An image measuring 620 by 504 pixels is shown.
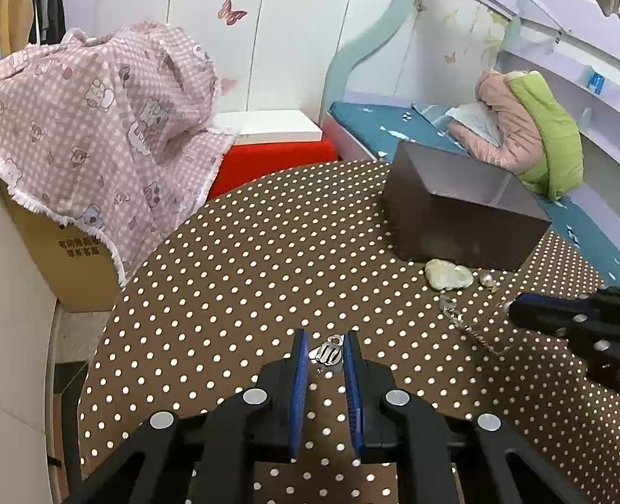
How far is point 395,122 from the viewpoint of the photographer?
1346 mm

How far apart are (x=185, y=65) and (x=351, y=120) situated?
0.756 metres

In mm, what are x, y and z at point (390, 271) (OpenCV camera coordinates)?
(64, 15, 232)

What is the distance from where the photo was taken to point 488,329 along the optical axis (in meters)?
0.201

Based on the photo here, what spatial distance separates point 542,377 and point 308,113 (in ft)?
5.002

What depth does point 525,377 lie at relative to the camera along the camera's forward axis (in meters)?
0.169

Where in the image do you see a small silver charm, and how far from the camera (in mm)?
(328, 353), 175 mm

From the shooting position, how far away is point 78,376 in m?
0.700

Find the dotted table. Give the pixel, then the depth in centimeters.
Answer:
(227, 290), 19.8 centimeters

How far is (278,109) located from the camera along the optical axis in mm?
1378

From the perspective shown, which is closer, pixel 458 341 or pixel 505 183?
pixel 458 341

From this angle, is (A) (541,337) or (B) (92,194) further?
(B) (92,194)

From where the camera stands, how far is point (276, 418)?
0.069m

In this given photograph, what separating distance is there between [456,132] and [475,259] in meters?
1.348

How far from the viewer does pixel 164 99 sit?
0.687 meters

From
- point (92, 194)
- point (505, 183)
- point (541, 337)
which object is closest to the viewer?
point (541, 337)

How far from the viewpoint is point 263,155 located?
45.33 inches

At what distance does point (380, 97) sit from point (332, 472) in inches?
66.55

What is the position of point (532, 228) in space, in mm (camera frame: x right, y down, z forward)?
(197, -23, 214)
